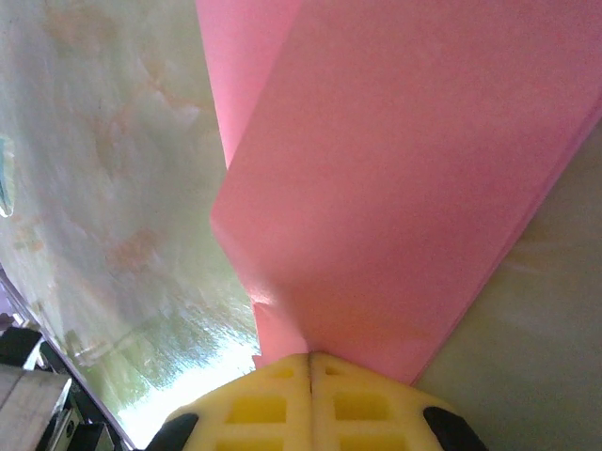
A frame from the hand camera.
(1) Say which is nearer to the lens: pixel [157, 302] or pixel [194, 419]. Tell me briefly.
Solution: Between pixel [194, 419] and pixel [157, 302], the nearer to the camera turns out to be pixel [194, 419].
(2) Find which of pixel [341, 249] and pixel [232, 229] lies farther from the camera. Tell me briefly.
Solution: Given pixel [341, 249] and pixel [232, 229], the farther one from the lens is pixel [232, 229].
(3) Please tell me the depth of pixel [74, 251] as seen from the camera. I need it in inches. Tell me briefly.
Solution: Measured from the camera, pixel [74, 251] is 8.6 inches away.
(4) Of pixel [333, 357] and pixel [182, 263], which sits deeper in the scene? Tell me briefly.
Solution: Checking pixel [333, 357] against pixel [182, 263], the farther from the camera turns out to be pixel [182, 263].
